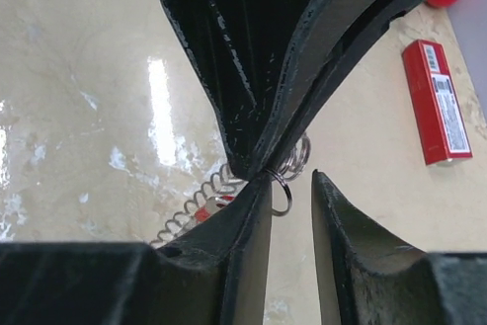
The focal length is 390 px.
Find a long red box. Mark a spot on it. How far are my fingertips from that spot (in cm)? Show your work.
Where the fingertips would meet: pixel (289, 179), depth ≈ 14.9 cm
Long red box: pixel (436, 106), depth ≈ 55.0 cm
Forward = object depth − fingertip depth = 55.0 − 14.9 = 40.1 cm
Right of the fingertips ≈ 20.4 cm
Down from the fingertips ≈ -5.5 cm
Distance = √(forward² + right² + down²) = √(40.1² + 20.4² + (-5.5)²) = 45.3 cm
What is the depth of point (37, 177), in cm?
36.1
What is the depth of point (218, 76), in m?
0.140
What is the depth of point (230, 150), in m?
0.148
